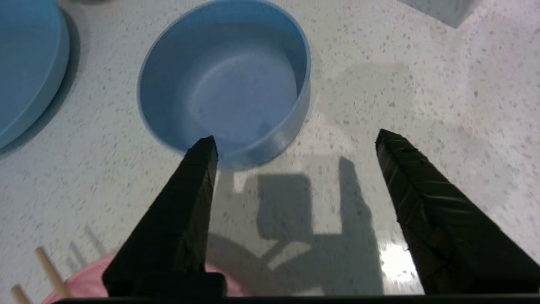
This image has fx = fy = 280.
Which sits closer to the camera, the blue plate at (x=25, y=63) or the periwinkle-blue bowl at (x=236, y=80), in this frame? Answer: The periwinkle-blue bowl.
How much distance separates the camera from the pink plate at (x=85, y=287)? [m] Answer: 0.206 m.
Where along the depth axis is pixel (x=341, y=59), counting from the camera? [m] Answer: 0.220 m.
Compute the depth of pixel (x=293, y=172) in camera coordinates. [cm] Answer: 20.4 cm.
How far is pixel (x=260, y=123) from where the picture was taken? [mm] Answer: 220 mm.
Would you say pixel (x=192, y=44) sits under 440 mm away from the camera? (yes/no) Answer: Yes.
